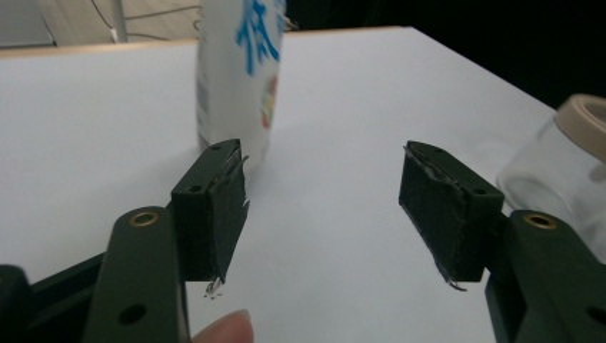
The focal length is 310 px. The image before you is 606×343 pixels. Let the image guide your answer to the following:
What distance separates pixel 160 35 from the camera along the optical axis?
5.529 ft

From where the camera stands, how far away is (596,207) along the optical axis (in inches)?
9.65

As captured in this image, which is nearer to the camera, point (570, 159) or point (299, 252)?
point (299, 252)

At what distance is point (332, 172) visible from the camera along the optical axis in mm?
261

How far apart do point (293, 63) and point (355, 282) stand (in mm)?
281

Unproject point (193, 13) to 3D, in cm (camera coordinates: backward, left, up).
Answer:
(-196.6, 69.6, 101.1)

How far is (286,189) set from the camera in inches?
9.31

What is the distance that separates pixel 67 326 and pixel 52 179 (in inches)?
7.00

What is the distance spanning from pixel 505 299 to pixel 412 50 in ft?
1.690

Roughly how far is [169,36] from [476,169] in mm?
1819

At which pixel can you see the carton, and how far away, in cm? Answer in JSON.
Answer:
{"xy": [239, 70], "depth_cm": 15.9}

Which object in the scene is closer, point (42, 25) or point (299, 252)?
point (299, 252)

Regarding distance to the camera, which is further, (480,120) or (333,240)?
(480,120)

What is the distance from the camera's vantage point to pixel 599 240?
27.8cm

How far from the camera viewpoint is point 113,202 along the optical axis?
0.195 m

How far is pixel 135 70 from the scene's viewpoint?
11.81 inches

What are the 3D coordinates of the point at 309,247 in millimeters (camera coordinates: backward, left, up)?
(-205, -4, -50)

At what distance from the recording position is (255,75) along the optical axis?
167 millimetres
